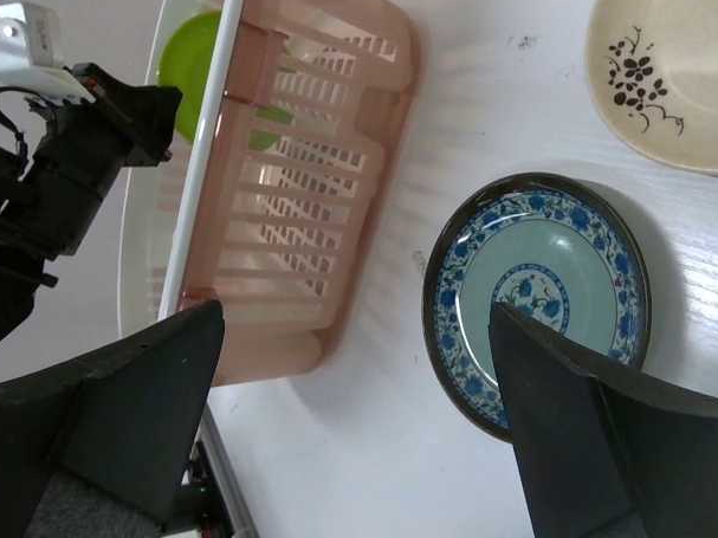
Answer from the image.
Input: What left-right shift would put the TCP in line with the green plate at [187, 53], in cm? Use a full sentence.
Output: Seen from the wrist camera, the green plate at [187, 53] is offset from the fingertips by 18.7cm to the left.
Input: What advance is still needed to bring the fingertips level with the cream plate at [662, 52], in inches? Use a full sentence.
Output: Only counting the approach direction, the cream plate at [662, 52] is forward of the fingertip plane by 5.3in.
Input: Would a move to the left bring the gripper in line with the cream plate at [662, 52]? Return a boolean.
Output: False
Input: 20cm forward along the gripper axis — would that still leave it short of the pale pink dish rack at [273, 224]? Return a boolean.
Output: False
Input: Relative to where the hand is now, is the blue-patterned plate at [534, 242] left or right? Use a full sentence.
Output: The lateral correction needed for the blue-patterned plate at [534, 242] is to the right.
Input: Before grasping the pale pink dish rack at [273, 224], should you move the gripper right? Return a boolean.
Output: False
